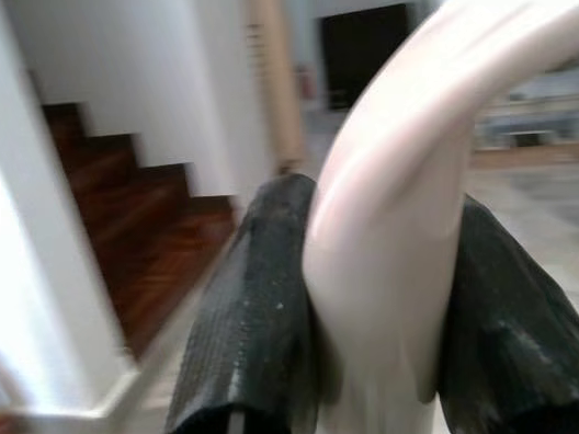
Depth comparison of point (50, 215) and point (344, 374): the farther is point (50, 215).
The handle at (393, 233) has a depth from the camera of five centimetres.
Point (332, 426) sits seven centimetres from the camera.
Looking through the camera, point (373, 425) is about seven centimetres away.
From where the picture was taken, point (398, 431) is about seven centimetres away.
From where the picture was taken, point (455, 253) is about six centimetres away.
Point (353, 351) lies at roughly six centimetres from the camera.
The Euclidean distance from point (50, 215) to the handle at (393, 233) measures one hundred four centimetres.
